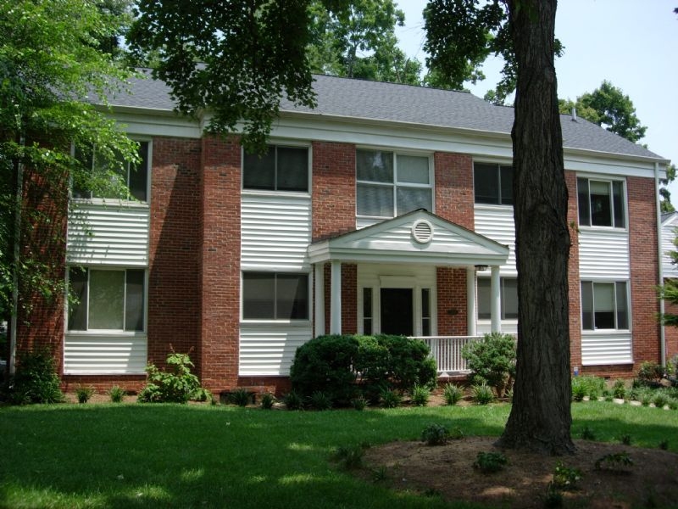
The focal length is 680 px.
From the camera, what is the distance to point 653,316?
780 inches

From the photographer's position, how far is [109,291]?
628 inches

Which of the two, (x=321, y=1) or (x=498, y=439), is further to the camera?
(x=321, y=1)

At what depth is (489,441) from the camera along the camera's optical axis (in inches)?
335

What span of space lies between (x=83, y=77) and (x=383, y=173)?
7499 millimetres

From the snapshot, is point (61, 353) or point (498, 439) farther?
point (61, 353)

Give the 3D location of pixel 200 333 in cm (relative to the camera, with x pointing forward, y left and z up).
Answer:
(1585, 324, -185)

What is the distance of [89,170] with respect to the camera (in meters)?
14.9

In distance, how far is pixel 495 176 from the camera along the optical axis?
18.7 m

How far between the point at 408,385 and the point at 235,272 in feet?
15.6

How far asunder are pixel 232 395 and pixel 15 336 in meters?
5.08

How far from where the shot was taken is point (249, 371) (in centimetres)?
1581

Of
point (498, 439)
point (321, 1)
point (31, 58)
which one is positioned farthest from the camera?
point (31, 58)

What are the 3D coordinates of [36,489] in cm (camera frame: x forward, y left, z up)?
(627, 279, -217)

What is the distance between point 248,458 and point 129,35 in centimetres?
608

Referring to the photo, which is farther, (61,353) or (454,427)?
(61,353)

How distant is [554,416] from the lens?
7.55 metres

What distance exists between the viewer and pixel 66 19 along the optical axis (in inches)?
544

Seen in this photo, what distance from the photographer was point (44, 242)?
15.3m

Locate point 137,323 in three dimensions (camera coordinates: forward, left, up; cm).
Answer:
(1596, 474, -163)

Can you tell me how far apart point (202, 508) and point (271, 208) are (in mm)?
11020

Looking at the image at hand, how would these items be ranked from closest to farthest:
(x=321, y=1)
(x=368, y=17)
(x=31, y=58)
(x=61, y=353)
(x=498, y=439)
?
(x=498, y=439) < (x=321, y=1) < (x=31, y=58) < (x=61, y=353) < (x=368, y=17)

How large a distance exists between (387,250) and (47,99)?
306 inches
